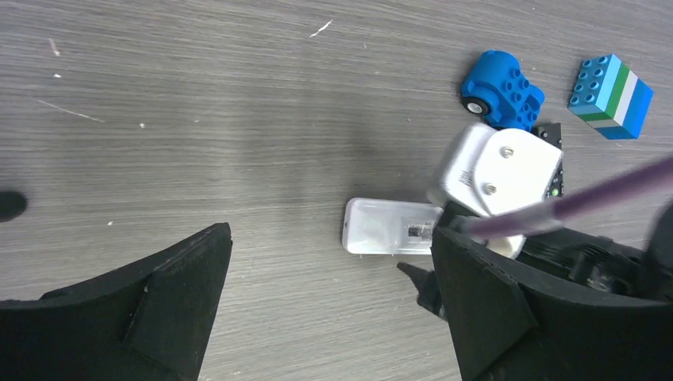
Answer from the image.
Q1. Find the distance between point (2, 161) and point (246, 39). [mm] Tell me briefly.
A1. Straight-line distance, point (2, 161) to point (246, 39): 180 millimetres.

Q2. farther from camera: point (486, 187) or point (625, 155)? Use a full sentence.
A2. Looking at point (486, 187) and point (625, 155), the one further back is point (625, 155).

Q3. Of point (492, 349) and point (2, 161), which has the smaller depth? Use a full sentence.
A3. Between point (492, 349) and point (2, 161), the one that comes first in depth is point (492, 349).

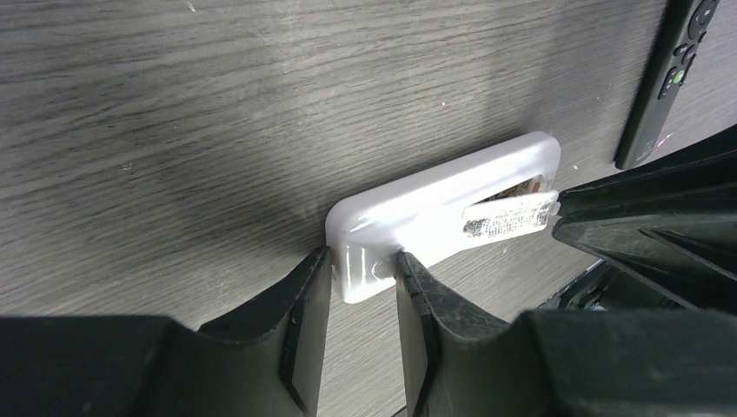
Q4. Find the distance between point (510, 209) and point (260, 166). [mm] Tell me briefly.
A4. Straight-line distance, point (510, 209) to point (260, 166): 114 millimetres.

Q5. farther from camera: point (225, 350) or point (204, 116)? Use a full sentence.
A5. Looking at point (225, 350) and point (204, 116), the one further back is point (204, 116).

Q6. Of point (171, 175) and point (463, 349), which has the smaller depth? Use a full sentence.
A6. Between point (171, 175) and point (463, 349), the one that comes first in depth is point (463, 349).

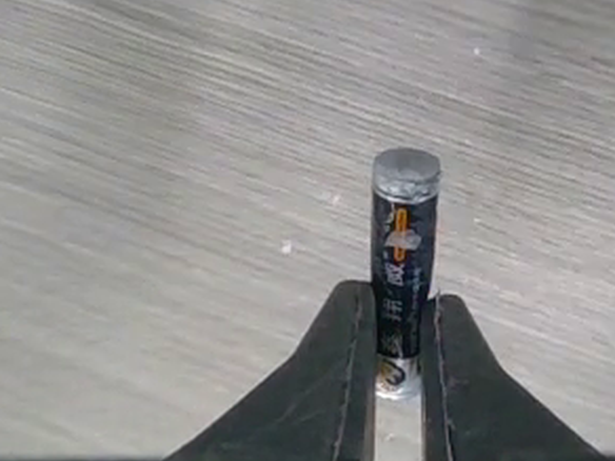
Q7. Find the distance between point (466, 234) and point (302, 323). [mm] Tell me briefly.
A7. Straight-line distance, point (466, 234) to point (302, 323): 63 millimetres.

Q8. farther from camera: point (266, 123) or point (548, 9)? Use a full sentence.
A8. Looking at point (266, 123) and point (548, 9), the one further back is point (266, 123).

